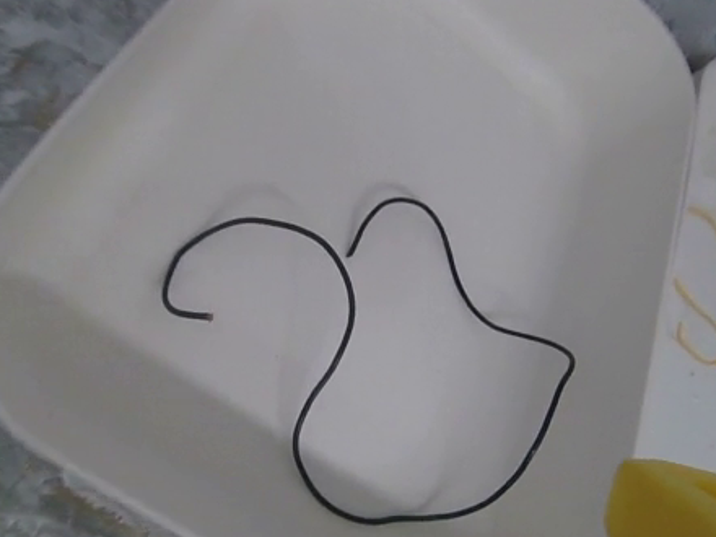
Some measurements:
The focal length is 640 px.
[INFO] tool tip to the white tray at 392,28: 13.2 in
